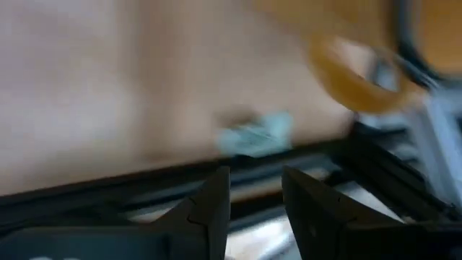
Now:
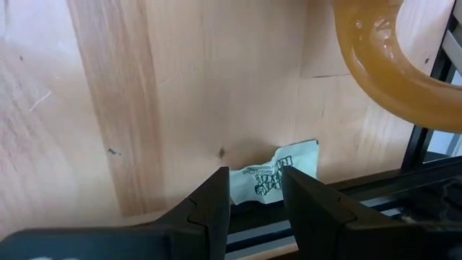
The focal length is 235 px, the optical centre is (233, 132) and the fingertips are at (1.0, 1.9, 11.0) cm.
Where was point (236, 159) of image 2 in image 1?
[226, 119]
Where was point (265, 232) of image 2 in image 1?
[248, 176]
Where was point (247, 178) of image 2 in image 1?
[236, 136]
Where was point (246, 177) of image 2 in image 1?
[234, 134]
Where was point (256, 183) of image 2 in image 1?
[242, 140]
